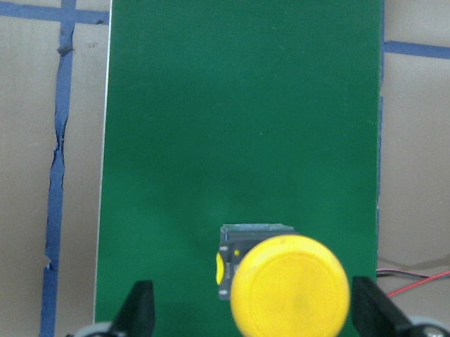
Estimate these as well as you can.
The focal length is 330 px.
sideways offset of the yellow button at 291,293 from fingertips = right: 1.0 cm
